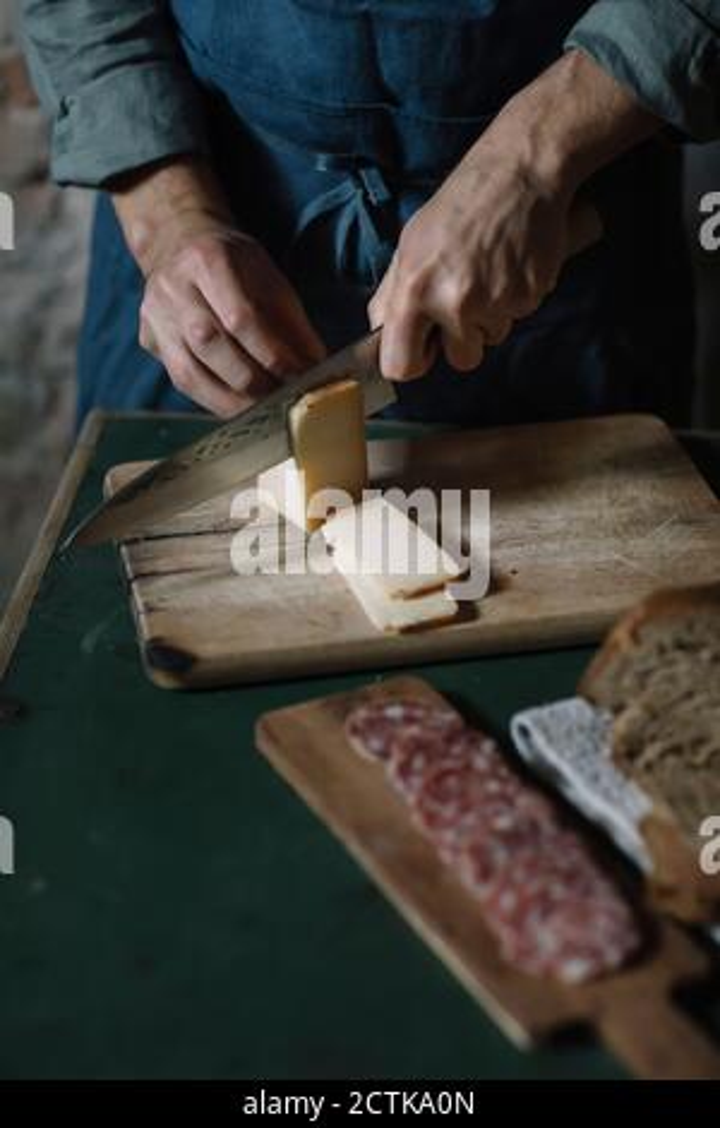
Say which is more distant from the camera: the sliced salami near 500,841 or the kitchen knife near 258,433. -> The kitchen knife is further.
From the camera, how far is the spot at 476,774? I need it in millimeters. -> The camera is 1048 millimeters from the spot at 476,774.
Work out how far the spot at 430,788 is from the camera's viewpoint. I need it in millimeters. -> The spot at 430,788 sits about 1043 millimeters away.
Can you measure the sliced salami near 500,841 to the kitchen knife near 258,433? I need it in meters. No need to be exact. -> Roughly 0.30 meters in a straight line.
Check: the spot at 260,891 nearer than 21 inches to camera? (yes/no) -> No
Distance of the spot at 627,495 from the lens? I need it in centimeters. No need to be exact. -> Approximately 127 centimeters.
